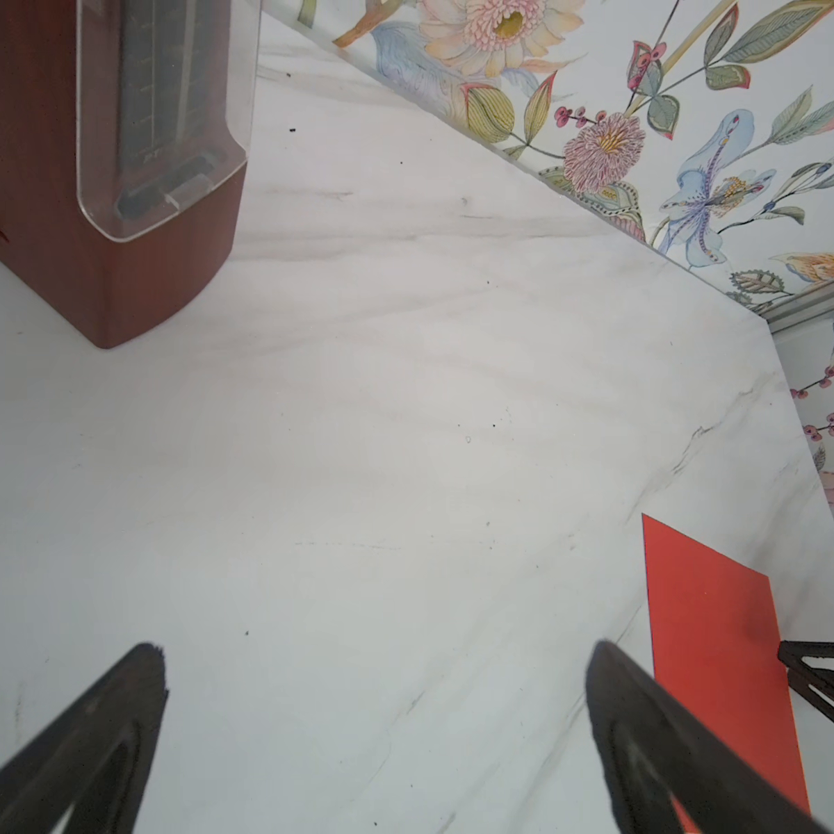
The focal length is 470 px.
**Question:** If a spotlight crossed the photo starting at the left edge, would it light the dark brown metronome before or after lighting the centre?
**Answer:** Before

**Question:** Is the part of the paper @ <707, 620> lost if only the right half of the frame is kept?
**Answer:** No

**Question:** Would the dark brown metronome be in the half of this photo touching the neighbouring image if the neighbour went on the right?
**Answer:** No

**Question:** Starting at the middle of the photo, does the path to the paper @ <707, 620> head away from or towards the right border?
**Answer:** Towards

